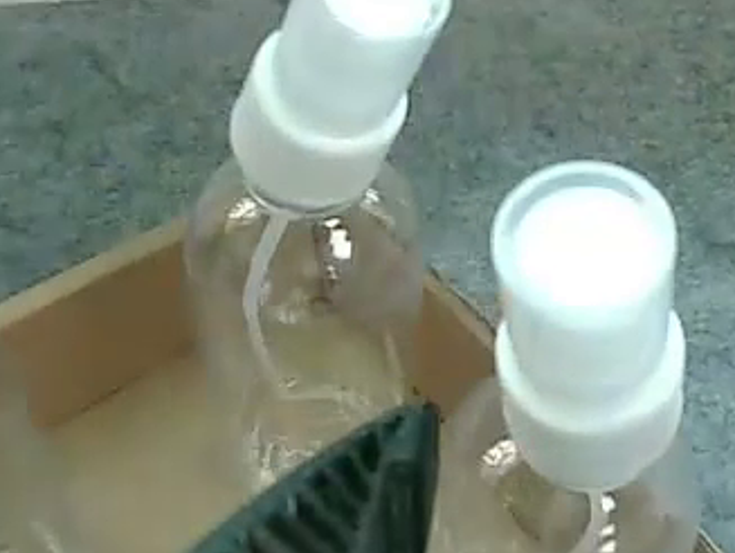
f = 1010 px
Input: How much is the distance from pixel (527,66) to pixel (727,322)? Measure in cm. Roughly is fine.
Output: about 11 cm
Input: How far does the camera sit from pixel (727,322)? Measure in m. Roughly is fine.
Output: about 0.27 m
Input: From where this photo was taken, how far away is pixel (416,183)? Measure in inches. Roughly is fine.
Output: about 12 in
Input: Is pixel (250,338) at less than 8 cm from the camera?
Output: no
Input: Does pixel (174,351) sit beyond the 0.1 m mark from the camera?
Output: yes
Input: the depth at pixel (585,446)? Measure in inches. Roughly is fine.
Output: about 5 in
